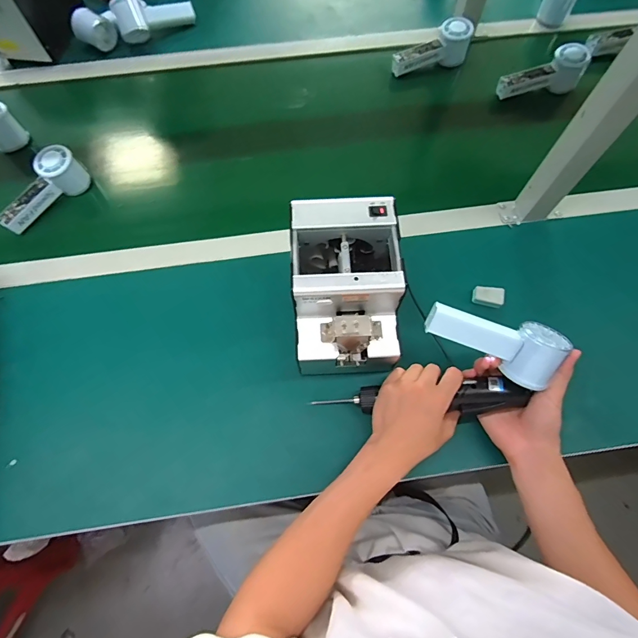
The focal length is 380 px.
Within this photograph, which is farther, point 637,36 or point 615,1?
point 615,1

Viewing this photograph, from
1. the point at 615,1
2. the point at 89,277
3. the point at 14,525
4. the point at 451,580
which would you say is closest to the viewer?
the point at 451,580

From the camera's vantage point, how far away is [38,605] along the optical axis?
3.221 feet

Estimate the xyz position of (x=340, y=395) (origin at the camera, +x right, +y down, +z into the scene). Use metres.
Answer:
(0.029, 0.104, 0.525)

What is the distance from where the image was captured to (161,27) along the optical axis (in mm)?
768

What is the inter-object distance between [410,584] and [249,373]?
1.055 feet

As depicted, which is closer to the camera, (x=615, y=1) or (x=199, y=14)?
(x=199, y=14)

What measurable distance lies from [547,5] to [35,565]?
1.752m

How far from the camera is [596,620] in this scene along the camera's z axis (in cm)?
29.1

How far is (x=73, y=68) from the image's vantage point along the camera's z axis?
76.9 centimetres

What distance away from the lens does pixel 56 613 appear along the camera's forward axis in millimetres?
1005

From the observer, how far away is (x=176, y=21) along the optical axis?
0.768 metres

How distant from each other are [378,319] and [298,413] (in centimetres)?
17.8

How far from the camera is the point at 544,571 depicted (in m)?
0.372

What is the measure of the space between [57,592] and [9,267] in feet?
3.078

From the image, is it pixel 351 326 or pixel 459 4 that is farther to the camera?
pixel 459 4

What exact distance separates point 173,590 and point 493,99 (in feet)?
4.744

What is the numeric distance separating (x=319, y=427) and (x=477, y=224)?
1.358ft

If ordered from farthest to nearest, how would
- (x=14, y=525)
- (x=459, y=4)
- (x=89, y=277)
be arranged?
(x=459, y=4), (x=89, y=277), (x=14, y=525)

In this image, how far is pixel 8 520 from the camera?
0.463 meters

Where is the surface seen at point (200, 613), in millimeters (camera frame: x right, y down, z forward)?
(-323, 802, 1048)

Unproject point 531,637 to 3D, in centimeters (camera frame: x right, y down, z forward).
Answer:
(15.0, 22.5, 27.1)

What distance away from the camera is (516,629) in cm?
28.0
